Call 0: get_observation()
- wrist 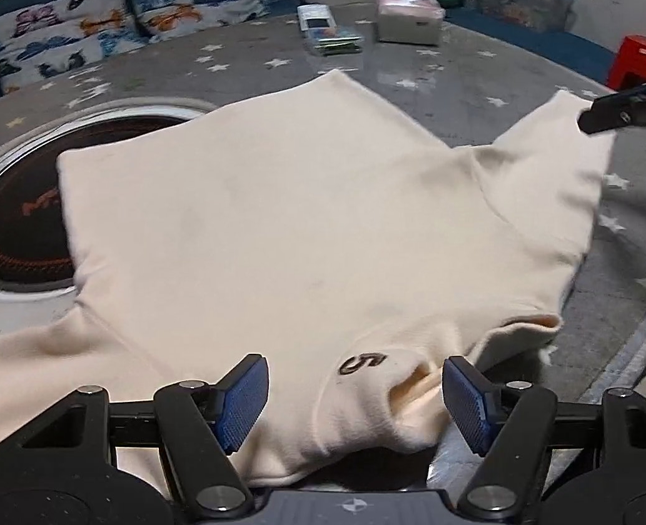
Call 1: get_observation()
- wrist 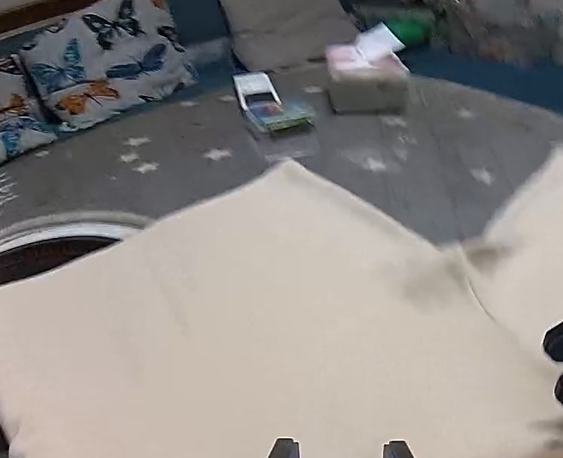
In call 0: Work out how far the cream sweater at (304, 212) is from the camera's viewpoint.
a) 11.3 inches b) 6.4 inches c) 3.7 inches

a

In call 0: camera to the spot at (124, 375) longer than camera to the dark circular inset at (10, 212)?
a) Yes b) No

b

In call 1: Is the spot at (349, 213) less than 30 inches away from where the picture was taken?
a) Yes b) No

a

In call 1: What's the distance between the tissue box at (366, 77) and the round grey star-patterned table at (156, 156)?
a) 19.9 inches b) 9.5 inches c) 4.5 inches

b

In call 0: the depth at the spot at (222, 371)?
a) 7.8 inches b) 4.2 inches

a

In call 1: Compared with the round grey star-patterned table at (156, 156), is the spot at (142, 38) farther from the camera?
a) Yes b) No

a

